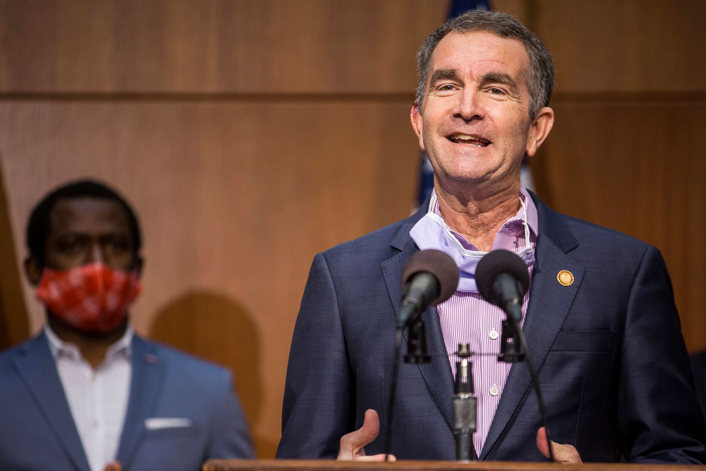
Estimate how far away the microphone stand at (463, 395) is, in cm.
528.7
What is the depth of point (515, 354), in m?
5.31
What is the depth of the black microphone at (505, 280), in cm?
531.9
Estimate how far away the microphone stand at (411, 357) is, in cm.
532.3
